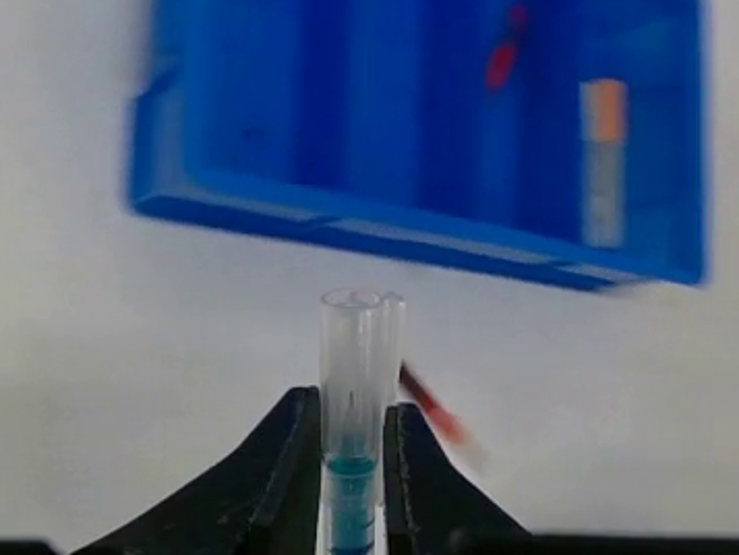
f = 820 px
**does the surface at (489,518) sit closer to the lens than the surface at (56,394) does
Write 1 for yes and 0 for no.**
1

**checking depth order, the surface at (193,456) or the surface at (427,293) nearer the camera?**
the surface at (193,456)

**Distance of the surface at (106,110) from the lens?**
approx. 382 millimeters

